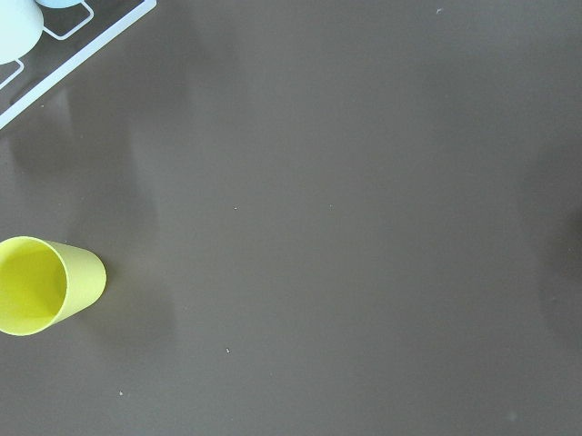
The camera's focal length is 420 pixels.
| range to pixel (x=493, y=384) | 38 cm |
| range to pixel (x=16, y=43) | 33 cm |
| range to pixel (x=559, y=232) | 39 cm |
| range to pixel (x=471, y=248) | 39 cm |
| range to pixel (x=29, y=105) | 42 cm |
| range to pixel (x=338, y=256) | 40 cm |
